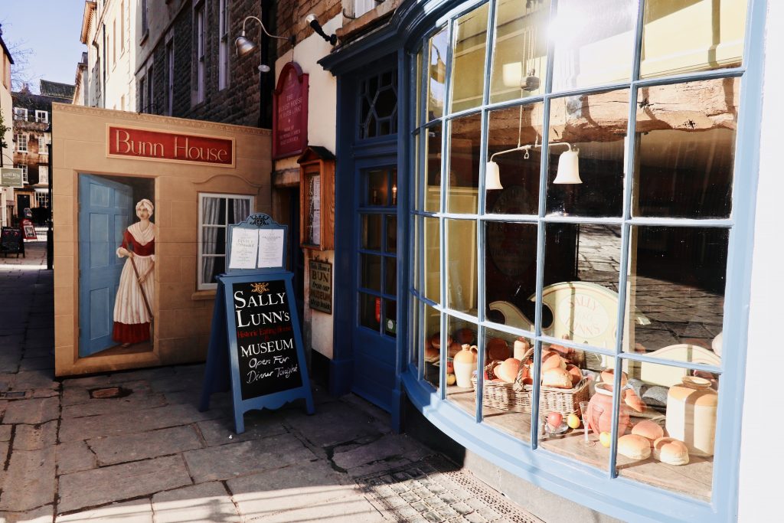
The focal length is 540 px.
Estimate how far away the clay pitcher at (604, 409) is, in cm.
301.6
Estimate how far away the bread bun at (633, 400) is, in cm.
303.1
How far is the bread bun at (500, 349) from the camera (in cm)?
386.1
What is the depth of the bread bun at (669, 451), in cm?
270.1
